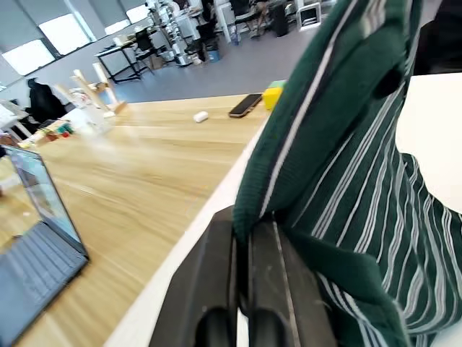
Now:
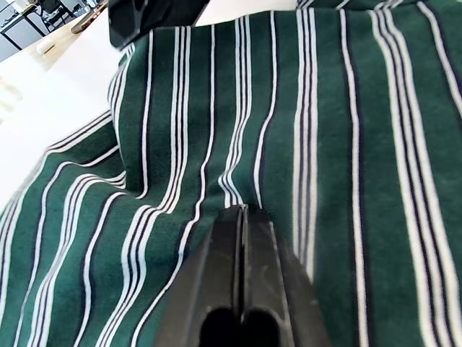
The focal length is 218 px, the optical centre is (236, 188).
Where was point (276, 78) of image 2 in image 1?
out of view
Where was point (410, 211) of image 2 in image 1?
out of view
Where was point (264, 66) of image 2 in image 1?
out of view
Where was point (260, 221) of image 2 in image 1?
on the gripper
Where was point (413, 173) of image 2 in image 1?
out of view
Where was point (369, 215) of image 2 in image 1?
moved
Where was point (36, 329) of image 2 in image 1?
out of view
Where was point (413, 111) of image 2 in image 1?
out of view
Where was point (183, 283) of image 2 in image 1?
on the gripper
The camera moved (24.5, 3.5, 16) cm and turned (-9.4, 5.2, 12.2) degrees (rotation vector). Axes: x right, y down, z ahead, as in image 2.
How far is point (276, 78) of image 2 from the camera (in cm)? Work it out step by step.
Same point in image 1: out of view, so can't triangulate
Depth ≈ 11.6 cm
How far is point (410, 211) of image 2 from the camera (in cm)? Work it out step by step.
Same point in image 1: out of view, so can't triangulate
Depth ≈ 7.8 cm
